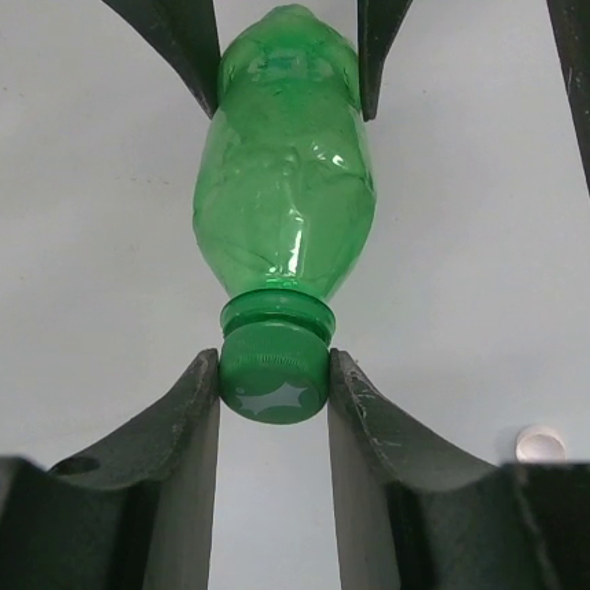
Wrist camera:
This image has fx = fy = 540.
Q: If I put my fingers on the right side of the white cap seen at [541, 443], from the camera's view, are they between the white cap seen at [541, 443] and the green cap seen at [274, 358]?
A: No
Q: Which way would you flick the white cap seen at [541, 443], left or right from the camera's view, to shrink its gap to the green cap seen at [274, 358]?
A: Left
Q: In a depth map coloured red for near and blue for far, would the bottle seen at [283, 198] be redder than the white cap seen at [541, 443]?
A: Yes
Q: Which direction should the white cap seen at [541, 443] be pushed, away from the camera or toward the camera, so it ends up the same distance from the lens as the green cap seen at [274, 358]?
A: Toward the camera
